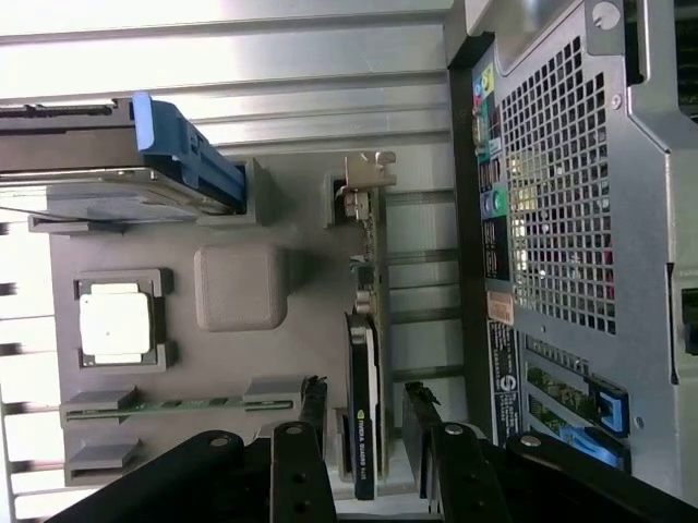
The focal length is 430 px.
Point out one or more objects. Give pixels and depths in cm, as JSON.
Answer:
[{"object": "gpu", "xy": [365, 327], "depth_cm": 21.1}]

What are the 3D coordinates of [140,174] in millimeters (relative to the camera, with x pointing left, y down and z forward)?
(65, -29, 134)

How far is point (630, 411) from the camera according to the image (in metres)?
0.143

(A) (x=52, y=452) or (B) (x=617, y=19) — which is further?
(A) (x=52, y=452)

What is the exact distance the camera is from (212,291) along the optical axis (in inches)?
5.54

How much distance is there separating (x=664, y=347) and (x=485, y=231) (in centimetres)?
14.7

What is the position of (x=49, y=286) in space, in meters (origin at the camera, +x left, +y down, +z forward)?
(0.198, 0.013, 0.282)

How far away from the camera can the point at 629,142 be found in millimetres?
134

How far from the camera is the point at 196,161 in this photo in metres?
0.158

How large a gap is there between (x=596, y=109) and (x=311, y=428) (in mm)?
143

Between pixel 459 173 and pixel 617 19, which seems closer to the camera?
pixel 617 19

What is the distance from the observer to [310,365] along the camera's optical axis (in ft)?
0.935

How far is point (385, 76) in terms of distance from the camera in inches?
11.22

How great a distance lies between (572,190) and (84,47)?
30.7 centimetres

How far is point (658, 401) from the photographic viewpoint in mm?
130

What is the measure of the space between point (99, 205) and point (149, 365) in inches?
4.68

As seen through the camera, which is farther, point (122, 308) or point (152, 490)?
point (122, 308)

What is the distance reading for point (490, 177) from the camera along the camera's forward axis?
9.98 inches
